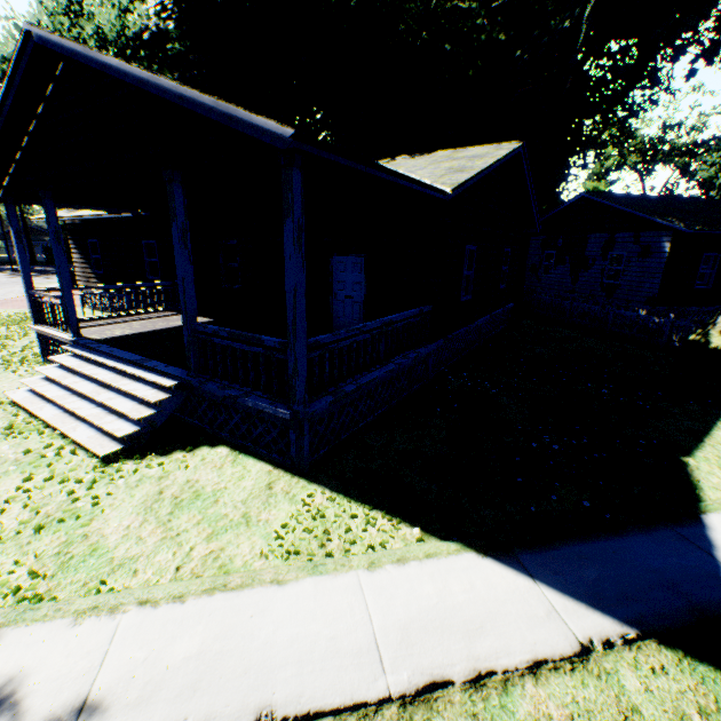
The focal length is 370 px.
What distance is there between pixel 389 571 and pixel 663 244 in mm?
20208

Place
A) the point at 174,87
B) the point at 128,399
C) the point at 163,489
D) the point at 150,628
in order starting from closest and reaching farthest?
the point at 150,628
the point at 174,87
the point at 163,489
the point at 128,399

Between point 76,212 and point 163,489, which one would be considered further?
point 76,212

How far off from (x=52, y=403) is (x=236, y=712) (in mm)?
7505

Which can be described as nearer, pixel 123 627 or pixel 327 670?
pixel 327 670

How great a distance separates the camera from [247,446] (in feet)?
20.8

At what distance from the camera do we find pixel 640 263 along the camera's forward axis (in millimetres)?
17944

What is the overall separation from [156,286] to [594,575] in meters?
17.1

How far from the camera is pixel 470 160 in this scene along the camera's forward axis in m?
9.98

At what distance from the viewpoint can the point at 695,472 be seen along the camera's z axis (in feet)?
19.8

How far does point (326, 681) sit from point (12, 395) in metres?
9.00

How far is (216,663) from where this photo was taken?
3004 millimetres

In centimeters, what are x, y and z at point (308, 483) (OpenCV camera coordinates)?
(-78, 184, 548)

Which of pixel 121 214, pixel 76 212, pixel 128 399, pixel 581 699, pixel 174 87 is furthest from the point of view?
pixel 76 212

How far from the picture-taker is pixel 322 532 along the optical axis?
4538 millimetres

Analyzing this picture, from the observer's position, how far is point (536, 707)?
2771 millimetres

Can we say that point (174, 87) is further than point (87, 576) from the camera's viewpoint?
Yes

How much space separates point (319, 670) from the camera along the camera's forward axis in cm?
298

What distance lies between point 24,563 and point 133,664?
2.06m

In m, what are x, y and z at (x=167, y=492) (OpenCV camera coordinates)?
(-2.74, 1.87, 5.19)

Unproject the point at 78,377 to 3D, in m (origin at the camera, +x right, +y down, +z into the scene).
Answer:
(-6.13, 0.36, 7.91)

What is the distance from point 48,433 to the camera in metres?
6.71

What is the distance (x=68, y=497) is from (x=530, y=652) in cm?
584
